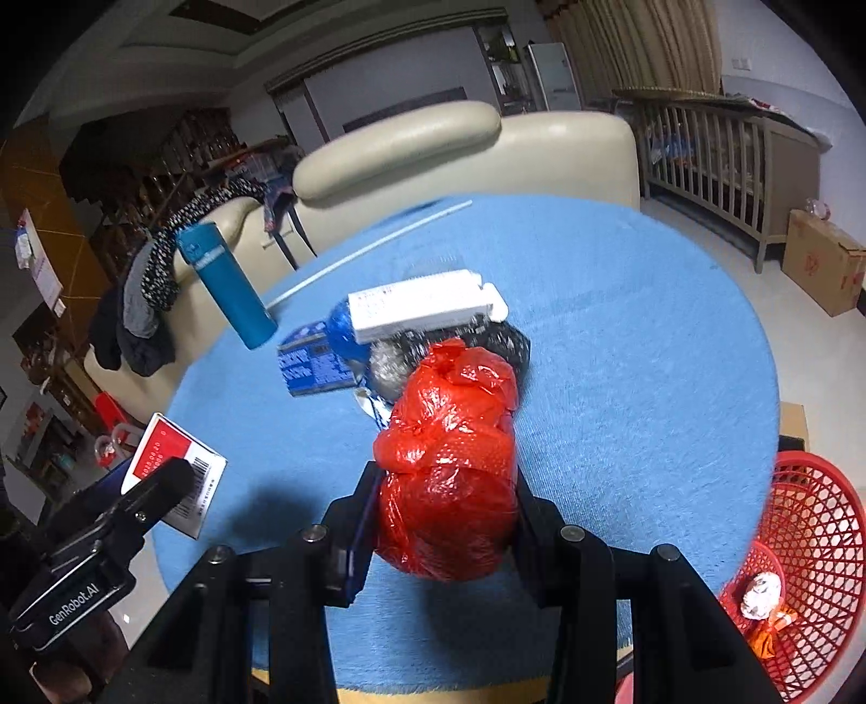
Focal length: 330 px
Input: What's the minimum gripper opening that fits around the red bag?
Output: 1.7 inches
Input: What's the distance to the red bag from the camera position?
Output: 3.6 inches
